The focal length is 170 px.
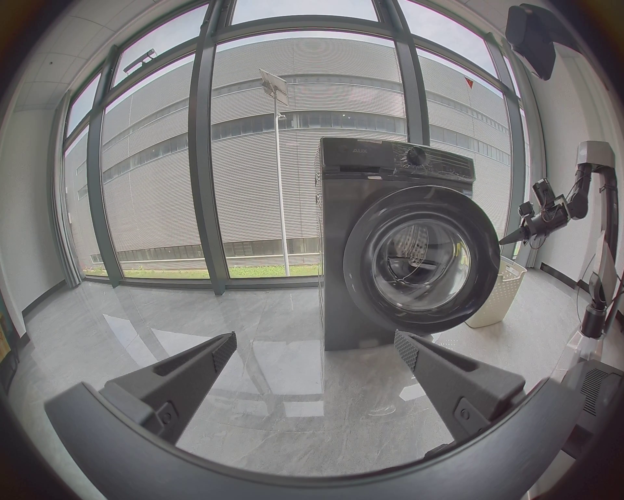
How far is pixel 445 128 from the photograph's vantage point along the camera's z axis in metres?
0.88

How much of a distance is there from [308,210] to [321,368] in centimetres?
93.7

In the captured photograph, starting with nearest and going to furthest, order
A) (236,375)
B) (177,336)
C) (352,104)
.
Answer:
(236,375)
(177,336)
(352,104)

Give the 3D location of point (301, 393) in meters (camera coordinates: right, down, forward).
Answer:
(-0.039, 0.542, 0.516)

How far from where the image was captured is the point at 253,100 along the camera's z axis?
0.88 m

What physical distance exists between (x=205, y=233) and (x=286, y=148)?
0.78 meters

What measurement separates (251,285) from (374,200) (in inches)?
42.61

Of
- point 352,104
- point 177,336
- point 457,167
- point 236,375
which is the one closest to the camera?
point 457,167

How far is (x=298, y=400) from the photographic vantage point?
488mm

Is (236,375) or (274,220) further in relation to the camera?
(274,220)

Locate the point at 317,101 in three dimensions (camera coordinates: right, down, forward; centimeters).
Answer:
(3.7, -97.7, 89.7)

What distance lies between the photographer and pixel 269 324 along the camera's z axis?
890 mm

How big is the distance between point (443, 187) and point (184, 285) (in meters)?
1.81

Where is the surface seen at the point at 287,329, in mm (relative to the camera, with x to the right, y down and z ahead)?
(-128, 432, 853)

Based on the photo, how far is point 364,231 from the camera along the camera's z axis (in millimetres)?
509

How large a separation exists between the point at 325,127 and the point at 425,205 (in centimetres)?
86.0

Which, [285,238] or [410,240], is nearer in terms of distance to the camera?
[410,240]

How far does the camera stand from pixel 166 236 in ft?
3.82

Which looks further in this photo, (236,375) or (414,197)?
(236,375)

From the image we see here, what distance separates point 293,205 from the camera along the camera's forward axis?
3.724 ft

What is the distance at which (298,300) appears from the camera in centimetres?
109.9

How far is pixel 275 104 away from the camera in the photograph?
2.917ft

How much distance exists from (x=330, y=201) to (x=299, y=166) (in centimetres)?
71.6
